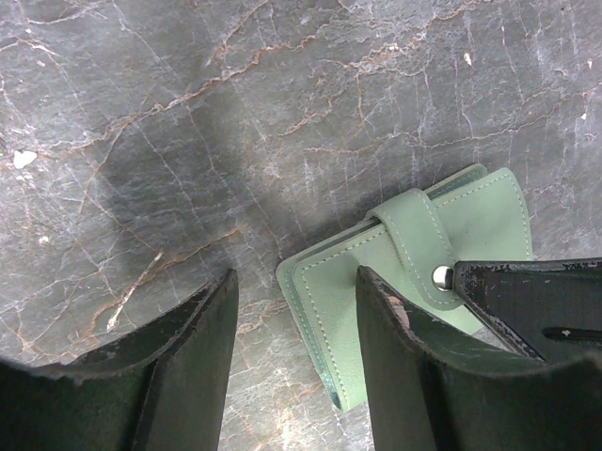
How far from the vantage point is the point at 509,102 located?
0.178 meters

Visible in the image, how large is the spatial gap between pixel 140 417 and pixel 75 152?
9.2 centimetres

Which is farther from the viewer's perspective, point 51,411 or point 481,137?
point 481,137

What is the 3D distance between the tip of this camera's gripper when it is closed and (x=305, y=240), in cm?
1.7

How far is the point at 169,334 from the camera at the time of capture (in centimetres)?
8.6

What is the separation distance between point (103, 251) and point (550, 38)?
0.200 metres

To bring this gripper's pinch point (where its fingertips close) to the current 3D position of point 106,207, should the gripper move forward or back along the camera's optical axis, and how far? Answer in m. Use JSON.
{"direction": "back", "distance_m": 0.020}

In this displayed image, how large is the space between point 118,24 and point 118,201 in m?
0.053

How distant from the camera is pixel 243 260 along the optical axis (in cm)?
15.2

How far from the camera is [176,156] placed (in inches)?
5.23

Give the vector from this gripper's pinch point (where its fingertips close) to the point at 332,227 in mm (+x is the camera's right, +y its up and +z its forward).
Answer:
(15, 18, 13)

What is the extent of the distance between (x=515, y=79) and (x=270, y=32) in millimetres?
112

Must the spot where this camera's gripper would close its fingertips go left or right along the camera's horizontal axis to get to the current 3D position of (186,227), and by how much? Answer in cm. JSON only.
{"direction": "left", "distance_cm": 3.7}

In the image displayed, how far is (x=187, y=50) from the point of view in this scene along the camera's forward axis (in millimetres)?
125

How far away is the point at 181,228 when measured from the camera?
0.460 ft

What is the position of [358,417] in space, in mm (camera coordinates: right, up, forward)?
(28, -94, 198)

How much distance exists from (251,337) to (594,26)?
8.11 inches

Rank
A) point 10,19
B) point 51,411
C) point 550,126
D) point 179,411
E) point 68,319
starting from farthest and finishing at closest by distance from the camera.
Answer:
point 550,126
point 68,319
point 10,19
point 179,411
point 51,411

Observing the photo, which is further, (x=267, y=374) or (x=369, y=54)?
(x=267, y=374)

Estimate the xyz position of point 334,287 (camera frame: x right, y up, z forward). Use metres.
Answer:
(0.012, -0.023, 0.152)

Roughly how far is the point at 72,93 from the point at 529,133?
0.608ft

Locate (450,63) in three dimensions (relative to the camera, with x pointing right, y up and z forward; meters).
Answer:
(0.059, 0.064, 0.161)

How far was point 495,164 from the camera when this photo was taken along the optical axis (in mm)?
185

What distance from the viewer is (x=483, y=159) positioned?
0.181m

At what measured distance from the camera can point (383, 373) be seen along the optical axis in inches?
3.88

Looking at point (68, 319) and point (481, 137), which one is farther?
point (481, 137)

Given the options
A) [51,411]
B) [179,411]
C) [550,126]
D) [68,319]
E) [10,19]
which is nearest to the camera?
[51,411]
